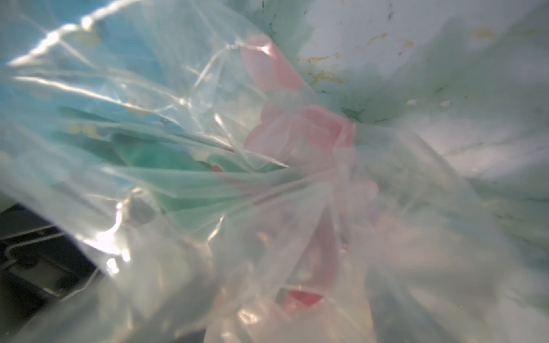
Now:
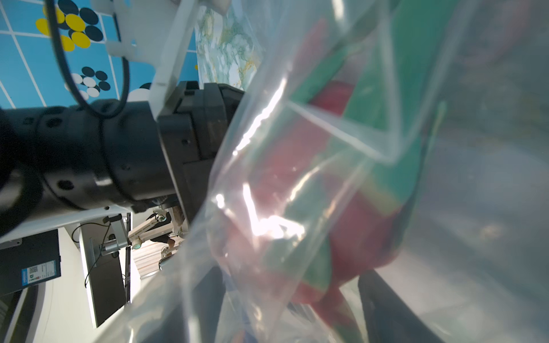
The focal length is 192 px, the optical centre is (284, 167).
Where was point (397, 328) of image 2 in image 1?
on the gripper
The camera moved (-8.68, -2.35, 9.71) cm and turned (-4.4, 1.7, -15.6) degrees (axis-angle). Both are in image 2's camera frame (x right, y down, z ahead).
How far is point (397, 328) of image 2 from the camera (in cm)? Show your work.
Same point in image 1: it moves with the camera, so can't triangulate
Estimated depth ≈ 6.2 cm
